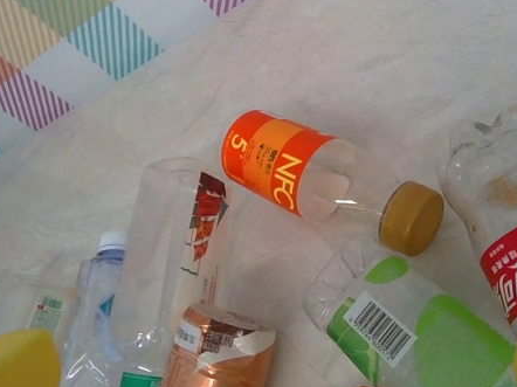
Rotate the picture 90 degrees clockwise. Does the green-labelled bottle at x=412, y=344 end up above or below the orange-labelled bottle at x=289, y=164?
below

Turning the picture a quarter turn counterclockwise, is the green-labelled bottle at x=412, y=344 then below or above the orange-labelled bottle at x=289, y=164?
above

